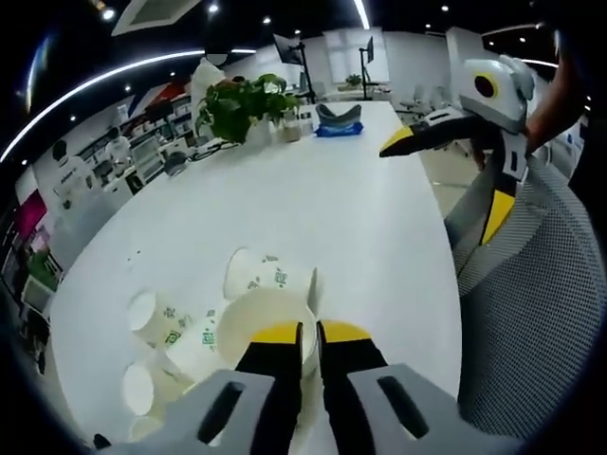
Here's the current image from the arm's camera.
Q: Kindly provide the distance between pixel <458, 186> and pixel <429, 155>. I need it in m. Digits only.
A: 0.829
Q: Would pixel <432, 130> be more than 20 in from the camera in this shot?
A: No
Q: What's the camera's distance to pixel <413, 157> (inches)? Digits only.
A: 18.0
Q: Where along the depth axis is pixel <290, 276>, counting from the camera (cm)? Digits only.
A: 18.2
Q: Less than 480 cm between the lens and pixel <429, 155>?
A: Yes
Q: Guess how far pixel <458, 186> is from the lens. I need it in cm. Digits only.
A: 169.4
